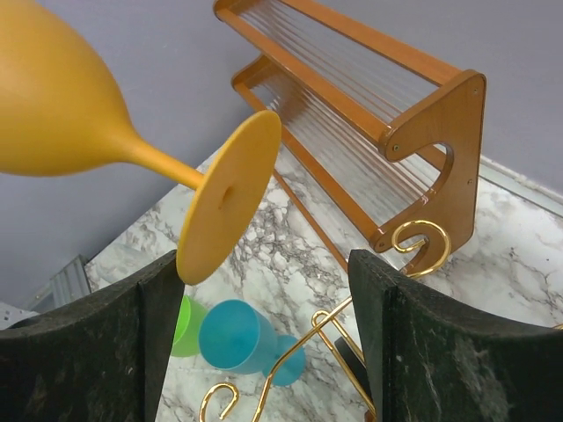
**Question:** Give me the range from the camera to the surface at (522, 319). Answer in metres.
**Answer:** roughly 0.441m

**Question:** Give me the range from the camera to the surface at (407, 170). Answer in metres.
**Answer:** roughly 0.624m

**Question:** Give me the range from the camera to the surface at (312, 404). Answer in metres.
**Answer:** roughly 0.483m

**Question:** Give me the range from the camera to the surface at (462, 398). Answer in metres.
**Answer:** roughly 0.064m

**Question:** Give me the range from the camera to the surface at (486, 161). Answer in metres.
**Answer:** roughly 0.577m

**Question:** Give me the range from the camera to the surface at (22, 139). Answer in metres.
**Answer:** roughly 0.135m

